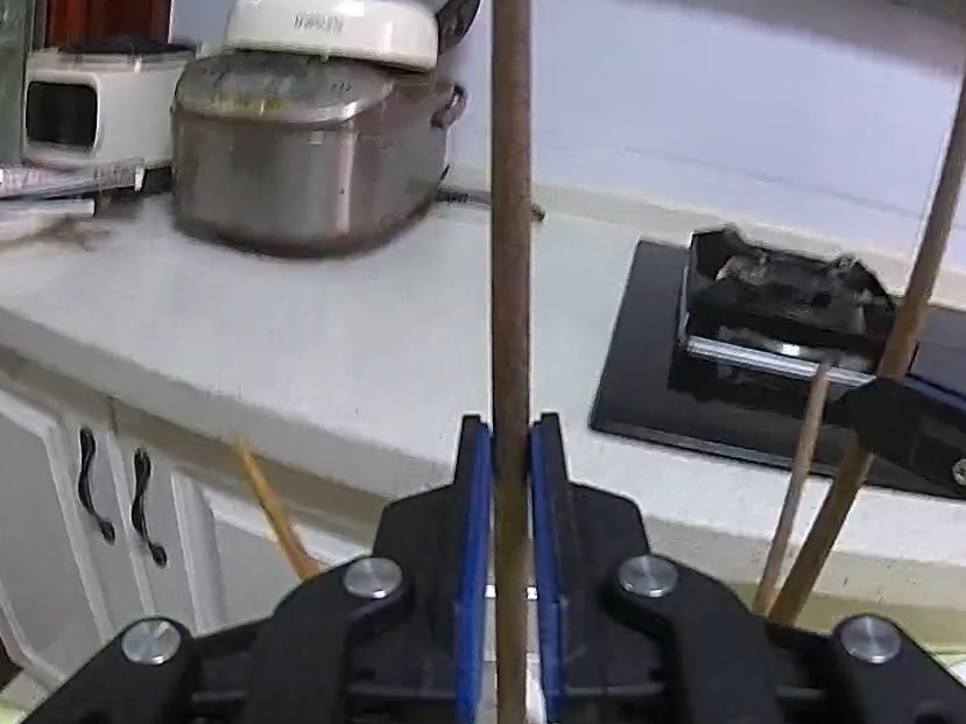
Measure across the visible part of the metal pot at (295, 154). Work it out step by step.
True span ~ 18.2 cm
Edge pixels: (304, 254), (324, 59)
Apparent span = sqrt((324 - 304)**2 + (254 - 59)**2) = 196 px
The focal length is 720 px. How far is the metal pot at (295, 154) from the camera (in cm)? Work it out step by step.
Depth = focal length * true span / apparent span = 720 * 18.2 / 196 = 66.9 cm
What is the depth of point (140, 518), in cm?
52.0
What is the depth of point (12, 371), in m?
0.535
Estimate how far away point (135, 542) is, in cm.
55.9
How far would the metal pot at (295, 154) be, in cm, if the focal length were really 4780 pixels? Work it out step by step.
Depth = focal length * true span / apparent span = 4780 * 18.2 / 196 = 443.9 cm
